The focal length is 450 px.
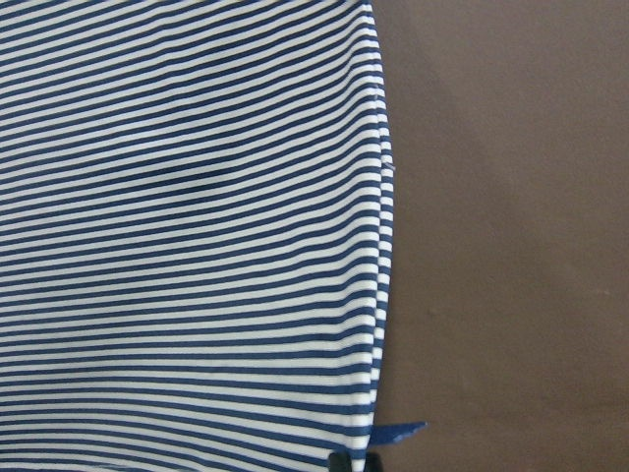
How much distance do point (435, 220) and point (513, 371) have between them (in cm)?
7.9

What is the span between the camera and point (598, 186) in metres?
0.200

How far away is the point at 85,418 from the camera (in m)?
0.230

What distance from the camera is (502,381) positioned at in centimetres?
21.3

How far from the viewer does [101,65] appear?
0.828 ft

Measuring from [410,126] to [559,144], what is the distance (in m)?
0.066

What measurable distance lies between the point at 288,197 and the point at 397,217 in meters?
0.054

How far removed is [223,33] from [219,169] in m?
0.072

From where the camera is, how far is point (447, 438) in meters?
0.220

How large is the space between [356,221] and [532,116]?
93mm

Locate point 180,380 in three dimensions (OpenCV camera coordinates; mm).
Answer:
(-64, 69, 214)

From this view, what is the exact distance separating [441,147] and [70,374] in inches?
8.63

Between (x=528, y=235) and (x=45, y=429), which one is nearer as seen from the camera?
(x=528, y=235)

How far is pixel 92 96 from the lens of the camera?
251 mm

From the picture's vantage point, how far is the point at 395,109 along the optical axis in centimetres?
21.8

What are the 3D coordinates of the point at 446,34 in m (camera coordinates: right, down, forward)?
(0.061, -0.093, 0.211)

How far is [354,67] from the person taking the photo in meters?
0.211

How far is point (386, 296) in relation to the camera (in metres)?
0.189

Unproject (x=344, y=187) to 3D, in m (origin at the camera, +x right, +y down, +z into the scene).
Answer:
(0.013, -0.021, 0.205)

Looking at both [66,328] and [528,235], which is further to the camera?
[66,328]

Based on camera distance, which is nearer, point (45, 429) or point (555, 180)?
point (555, 180)
